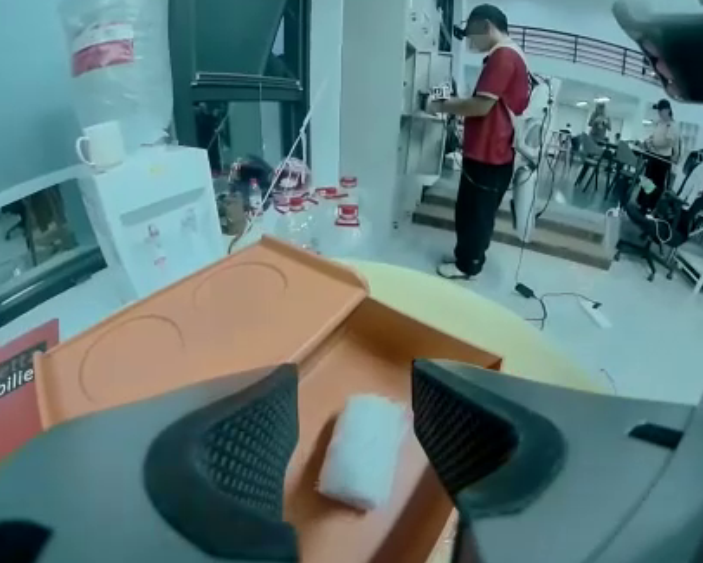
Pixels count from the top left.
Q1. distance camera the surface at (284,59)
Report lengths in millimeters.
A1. 1341 mm

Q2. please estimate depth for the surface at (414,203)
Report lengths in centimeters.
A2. 221.1 cm

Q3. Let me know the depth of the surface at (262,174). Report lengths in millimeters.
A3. 1587 mm

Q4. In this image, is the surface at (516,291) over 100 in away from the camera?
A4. no

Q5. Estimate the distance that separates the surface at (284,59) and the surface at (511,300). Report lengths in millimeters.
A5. 2142 mm

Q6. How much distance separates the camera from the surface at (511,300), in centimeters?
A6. 145.1 cm

